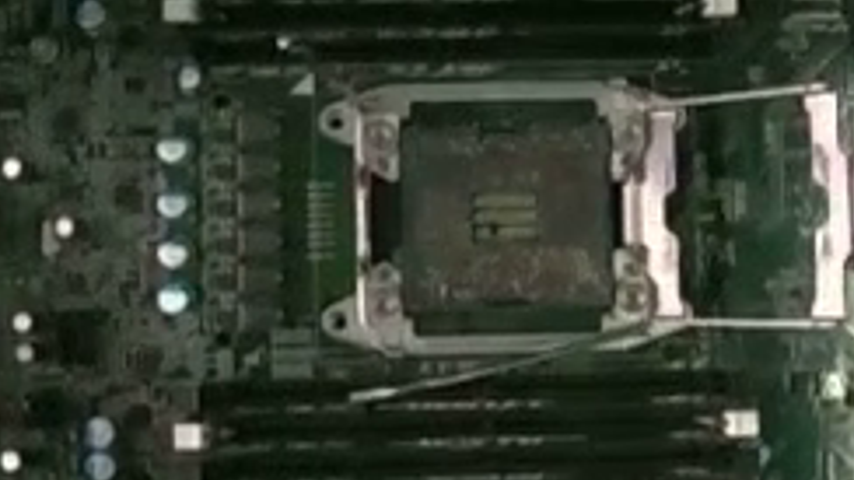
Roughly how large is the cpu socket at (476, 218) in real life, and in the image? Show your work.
Actual size ~ 8.6 cm
Edges: (356, 221), (668, 215)
Size in pixels = sqrt((668 - 356)**2 + (221 - 215)**2) = 312 px
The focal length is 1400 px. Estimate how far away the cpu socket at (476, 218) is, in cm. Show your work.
Depth = focal length * actual size / size in pixels = 1400 * 8.6 / 312 = 38.6 cm
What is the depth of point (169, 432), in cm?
38.0
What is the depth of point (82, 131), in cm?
38.6
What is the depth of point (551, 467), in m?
0.38
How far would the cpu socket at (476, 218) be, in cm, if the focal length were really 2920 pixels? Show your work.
Depth = focal length * actual size / size in pixels = 2920 * 8.6 / 312 = 80.5 cm
